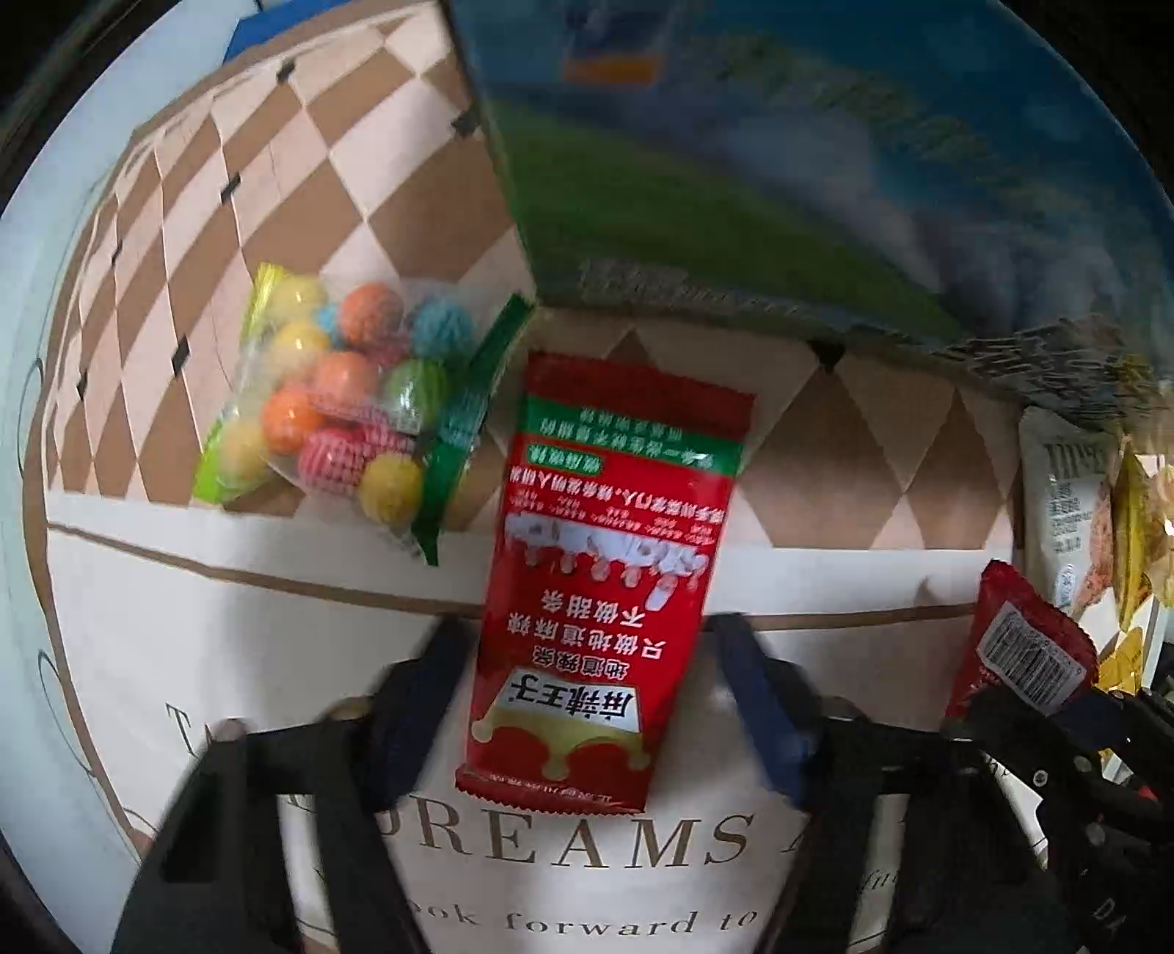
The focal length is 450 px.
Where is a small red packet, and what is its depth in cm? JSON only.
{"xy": [621, 468], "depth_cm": 10.9}
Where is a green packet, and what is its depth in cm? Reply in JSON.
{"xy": [462, 419], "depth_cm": 11.0}
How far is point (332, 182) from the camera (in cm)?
11.6
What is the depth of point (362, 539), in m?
0.12
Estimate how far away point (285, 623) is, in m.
0.12
